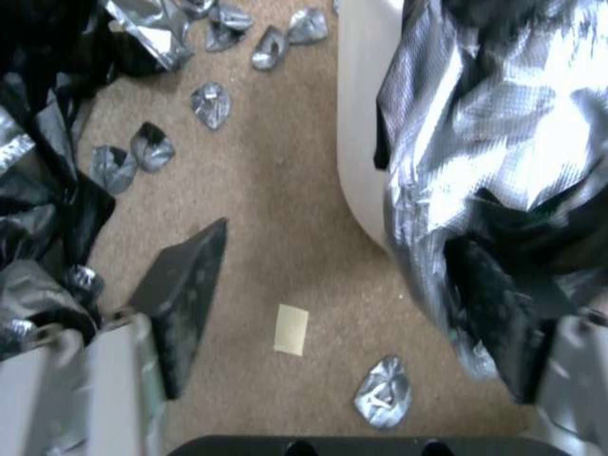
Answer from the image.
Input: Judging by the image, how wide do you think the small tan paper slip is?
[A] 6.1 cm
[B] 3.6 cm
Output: B
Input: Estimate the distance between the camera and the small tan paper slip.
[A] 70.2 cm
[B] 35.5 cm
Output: B
